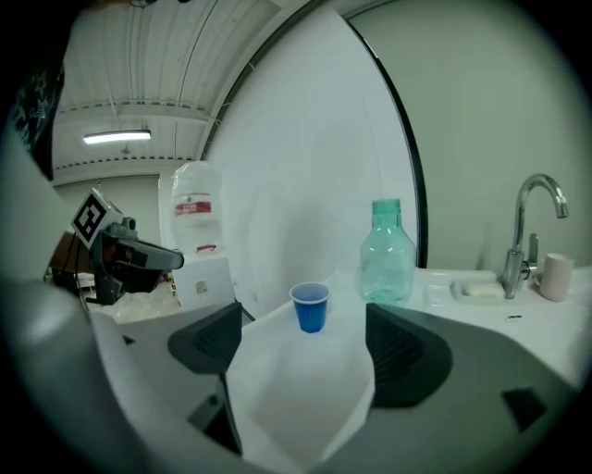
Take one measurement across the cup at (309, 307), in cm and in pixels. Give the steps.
True size ~ 5.3 cm
Opposite edges: (294, 307), (326, 307)
Size in the image = 326 - 294 = 32 px
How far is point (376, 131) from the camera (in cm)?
35.1
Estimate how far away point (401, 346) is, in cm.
4.3
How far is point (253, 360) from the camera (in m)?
0.159
